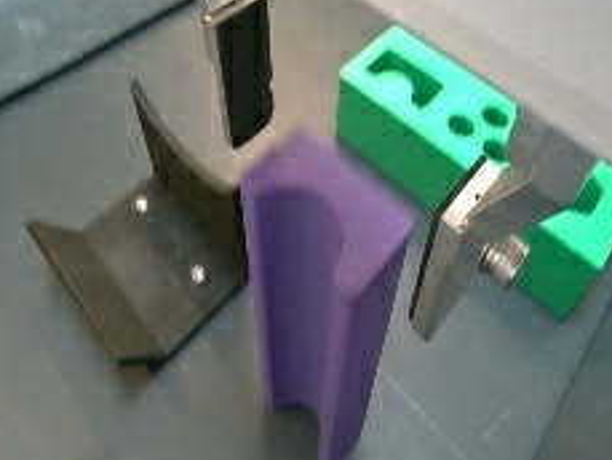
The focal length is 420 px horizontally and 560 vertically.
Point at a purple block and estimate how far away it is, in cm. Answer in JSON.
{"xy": [327, 244], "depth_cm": 16.7}
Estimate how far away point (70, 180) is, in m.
0.364
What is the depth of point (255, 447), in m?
0.265
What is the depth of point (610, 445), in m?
0.233
